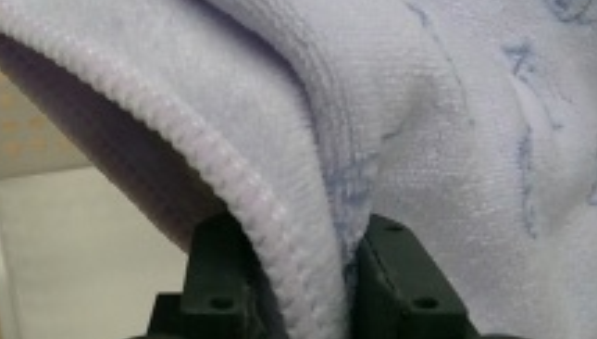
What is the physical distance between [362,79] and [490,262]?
0.189ft

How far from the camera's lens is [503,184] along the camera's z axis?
12.6 cm

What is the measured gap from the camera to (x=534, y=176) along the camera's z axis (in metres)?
0.142

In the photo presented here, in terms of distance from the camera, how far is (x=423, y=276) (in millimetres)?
85

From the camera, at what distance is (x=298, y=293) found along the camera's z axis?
0.085 m

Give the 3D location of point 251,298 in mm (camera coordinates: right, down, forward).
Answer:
(-7, 18, 84)

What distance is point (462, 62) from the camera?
13.5 cm

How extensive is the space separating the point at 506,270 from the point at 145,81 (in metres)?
0.090

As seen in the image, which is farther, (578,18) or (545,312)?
(578,18)

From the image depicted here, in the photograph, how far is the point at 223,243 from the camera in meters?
0.094

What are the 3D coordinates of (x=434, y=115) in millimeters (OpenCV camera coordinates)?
(24, -9, 112)

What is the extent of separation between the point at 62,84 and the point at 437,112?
69mm

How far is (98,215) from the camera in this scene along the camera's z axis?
0.336 meters

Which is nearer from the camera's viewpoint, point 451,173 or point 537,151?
point 451,173

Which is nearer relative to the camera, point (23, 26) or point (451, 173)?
point (23, 26)

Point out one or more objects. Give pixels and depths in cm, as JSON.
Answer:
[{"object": "basket", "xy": [51, 240], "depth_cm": 31.4}]

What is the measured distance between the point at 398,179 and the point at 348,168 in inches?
0.79

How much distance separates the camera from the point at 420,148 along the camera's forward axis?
11.2 centimetres
